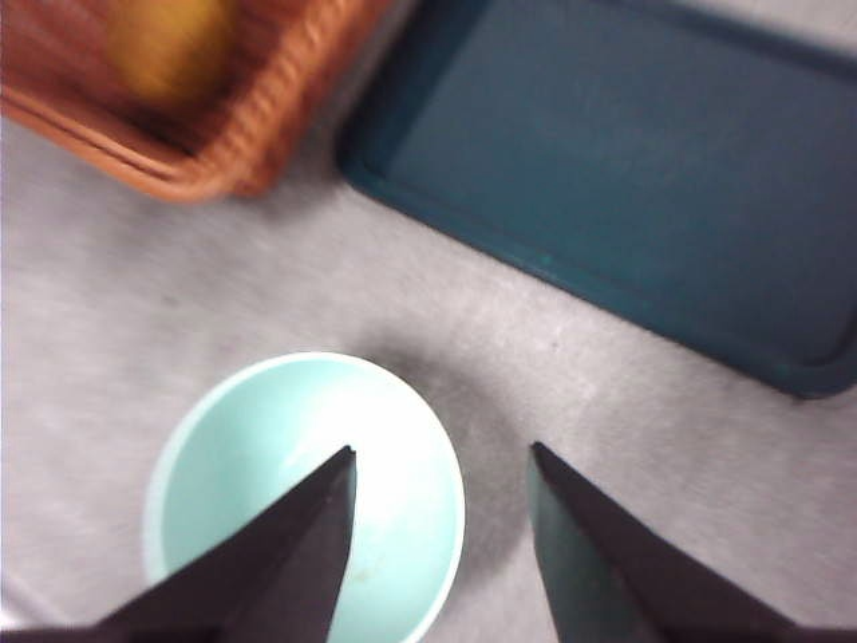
To line up with the bowl at 268,442, should the gripper slide right or left?

Left

For the tray at 616,176 to reach the location of the bowl at 268,442, what distances along the camera's left/right, up/down and forward/back are needed?

Left 16.0 cm, down 12.3 cm and back 2.6 cm

